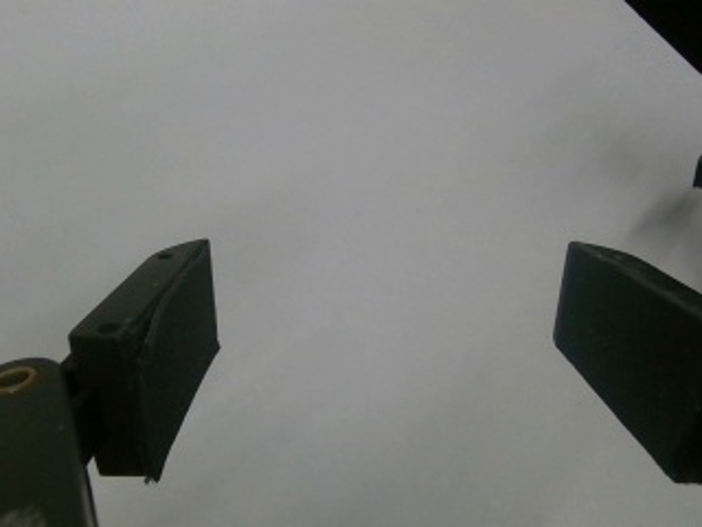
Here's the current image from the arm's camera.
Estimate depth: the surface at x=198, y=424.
Looks like 17.4 centimetres.

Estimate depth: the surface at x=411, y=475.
Looks like 19.5 centimetres.

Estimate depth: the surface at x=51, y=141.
Looks like 19.7 centimetres.

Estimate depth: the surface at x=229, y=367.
Looks like 18.7 centimetres.

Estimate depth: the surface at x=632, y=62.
Looks like 40.6 centimetres.

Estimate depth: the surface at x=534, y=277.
Looks like 26.5 centimetres.

